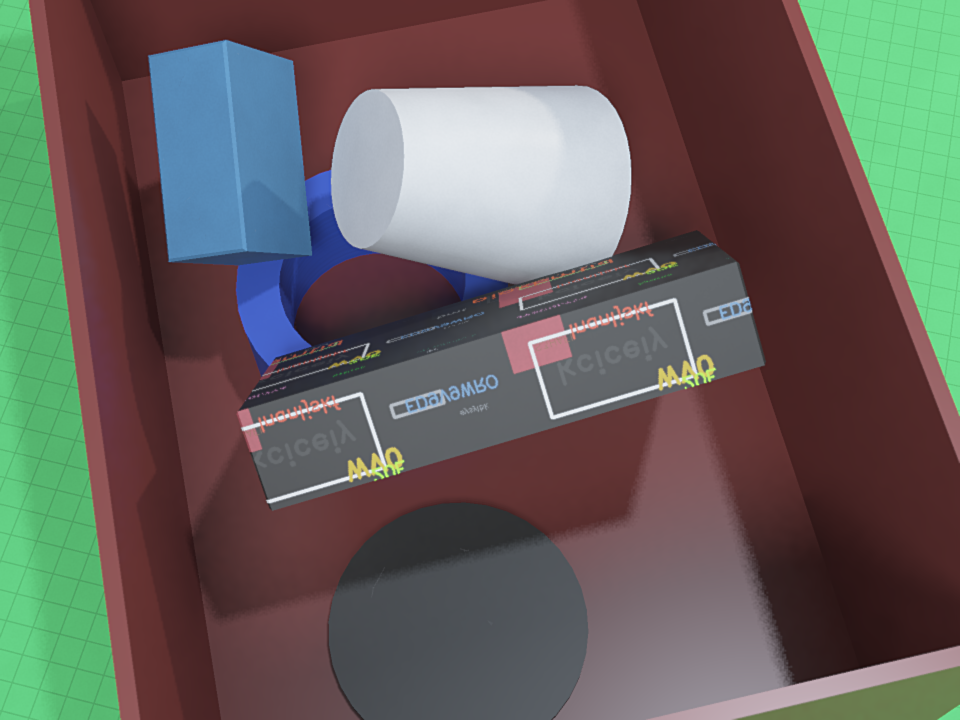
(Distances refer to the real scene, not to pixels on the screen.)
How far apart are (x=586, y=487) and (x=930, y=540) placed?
6.70 inches

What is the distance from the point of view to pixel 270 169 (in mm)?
569

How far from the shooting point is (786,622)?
23.36 inches

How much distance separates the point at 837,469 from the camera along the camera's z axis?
561mm

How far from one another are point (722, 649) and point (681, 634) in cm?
1.7

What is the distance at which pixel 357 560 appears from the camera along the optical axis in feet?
1.970

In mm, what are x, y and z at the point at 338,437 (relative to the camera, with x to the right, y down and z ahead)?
(-46, 25, 482)

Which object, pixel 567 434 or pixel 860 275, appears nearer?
pixel 860 275

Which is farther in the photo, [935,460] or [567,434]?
[567,434]

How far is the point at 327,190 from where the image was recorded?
2.036 ft

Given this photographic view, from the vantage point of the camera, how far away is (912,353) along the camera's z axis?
462 mm

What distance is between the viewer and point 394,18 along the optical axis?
705 millimetres

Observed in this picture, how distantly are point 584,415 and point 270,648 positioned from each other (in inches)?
7.38

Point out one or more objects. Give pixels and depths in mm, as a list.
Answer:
- cup (483,178): 525 mm
- coaster (458,619): 590 mm

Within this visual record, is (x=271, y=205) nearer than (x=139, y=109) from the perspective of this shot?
Yes

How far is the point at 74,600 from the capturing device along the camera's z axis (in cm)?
60.2

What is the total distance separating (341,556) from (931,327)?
0.902 feet

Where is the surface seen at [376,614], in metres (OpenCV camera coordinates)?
(-0.041, 0.102, 0.591)
